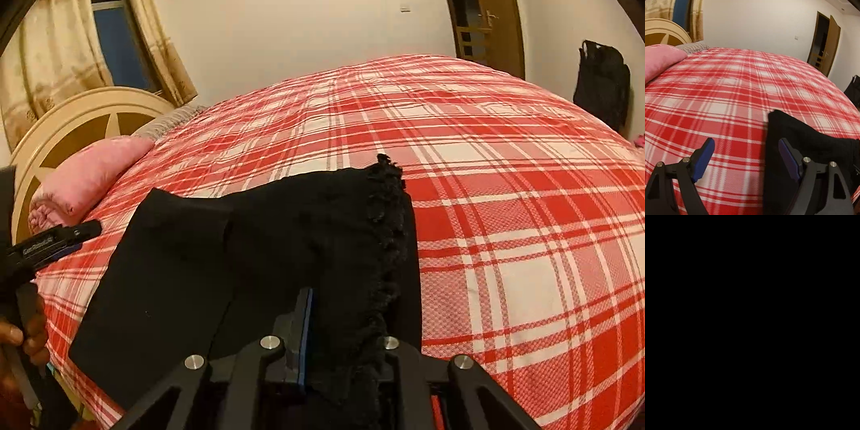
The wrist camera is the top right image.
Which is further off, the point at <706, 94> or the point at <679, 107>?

the point at <706, 94>

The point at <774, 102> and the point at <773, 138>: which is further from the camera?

the point at <774, 102>

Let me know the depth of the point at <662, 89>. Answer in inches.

11.4in

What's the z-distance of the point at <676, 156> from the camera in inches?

5.4in

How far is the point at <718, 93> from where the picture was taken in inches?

12.4in

